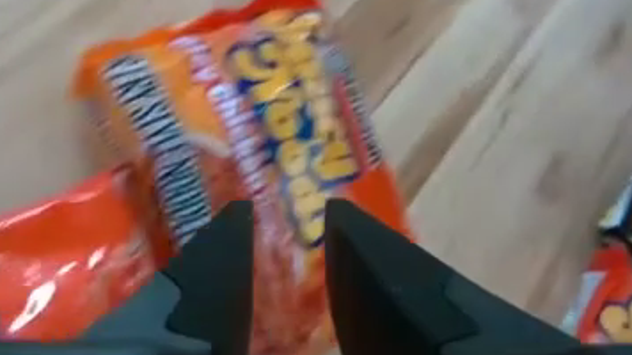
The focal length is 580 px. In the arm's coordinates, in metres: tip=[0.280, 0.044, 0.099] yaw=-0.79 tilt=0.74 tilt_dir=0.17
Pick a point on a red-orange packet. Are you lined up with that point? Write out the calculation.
Red-orange packet: pixel (23, 276)
Where the gripper would land if lowered straight down: (168, 241)
Offset right in the picture ~ -0.040 m
Offset up in the picture ~ -0.009 m
Picture right, in the arm's axes = (cos(yaw), sin(yaw)) = (cos(-0.79), sin(-0.79)) = (0.704, -0.710)
Picture up, in the arm's axes = (-sin(yaw), cos(yaw)) = (0.710, 0.704)
Move = offset right * picture right + offset up * picture up = -0.040 * (0.704, -0.710) + (-0.009) * (0.710, 0.704) = (-0.035, 0.022) m
Goal = tip + move = (0.280, 0.044) + (-0.035, 0.022) = (0.245, 0.066) m
Distance to move = sqrt((-0.035)**2 + 0.022**2) = 0.041 m
Lined up (within 0.02 m)? 0.041 >= 0.02, so no
